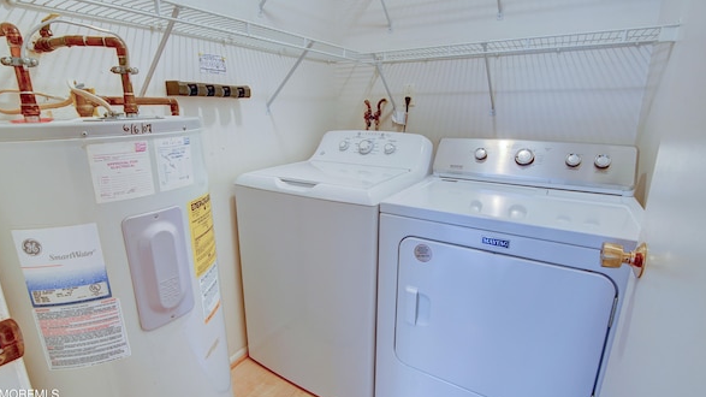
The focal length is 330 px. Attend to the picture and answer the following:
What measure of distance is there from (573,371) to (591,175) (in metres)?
0.83

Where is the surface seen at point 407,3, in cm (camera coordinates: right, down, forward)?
(32, -117, 196)

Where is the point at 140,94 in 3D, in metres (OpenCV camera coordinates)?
(-0.79, -0.39, 1.18)

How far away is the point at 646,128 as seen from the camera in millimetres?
1429

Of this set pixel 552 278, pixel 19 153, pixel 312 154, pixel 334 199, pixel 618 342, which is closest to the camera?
pixel 19 153

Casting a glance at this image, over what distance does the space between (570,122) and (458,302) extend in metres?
1.16

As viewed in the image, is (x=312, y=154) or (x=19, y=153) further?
(x=312, y=154)

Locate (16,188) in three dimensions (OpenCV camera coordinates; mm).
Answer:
(-626, -19, 585)

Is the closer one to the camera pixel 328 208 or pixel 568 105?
pixel 328 208

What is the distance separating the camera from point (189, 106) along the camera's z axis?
4.50 ft

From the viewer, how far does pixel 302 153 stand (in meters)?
2.08

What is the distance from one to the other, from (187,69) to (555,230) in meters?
1.50

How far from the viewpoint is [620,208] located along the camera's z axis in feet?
3.93

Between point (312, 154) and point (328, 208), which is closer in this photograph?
point (328, 208)

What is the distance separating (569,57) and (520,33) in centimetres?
27

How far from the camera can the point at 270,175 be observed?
1.51 meters

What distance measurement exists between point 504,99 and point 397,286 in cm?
121

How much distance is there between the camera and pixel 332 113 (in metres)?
2.32

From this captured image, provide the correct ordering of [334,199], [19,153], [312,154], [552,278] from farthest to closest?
[312,154]
[334,199]
[552,278]
[19,153]

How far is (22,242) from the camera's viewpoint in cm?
61

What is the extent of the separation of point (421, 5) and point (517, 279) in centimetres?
164

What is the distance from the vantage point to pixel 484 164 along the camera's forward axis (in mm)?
1632

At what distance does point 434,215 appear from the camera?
113 centimetres
